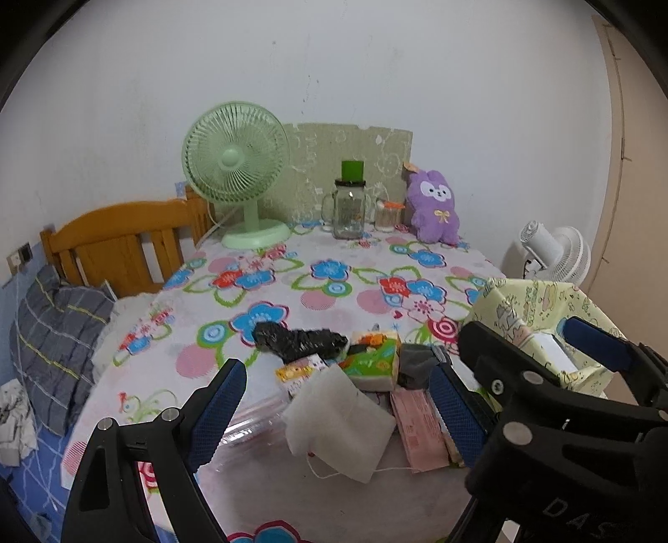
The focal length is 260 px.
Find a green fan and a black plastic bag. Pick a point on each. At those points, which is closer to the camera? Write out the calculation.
Green fan: pixel (235, 149), depth ≈ 39.0 cm
Black plastic bag: pixel (291, 346), depth ≈ 27.3 cm
Depths: 27.3 < 39.0
Closer to the camera: black plastic bag
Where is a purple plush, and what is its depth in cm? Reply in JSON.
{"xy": [434, 219], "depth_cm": 58.7}
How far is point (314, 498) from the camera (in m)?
0.16
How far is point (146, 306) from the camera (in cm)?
48.5
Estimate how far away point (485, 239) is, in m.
0.78
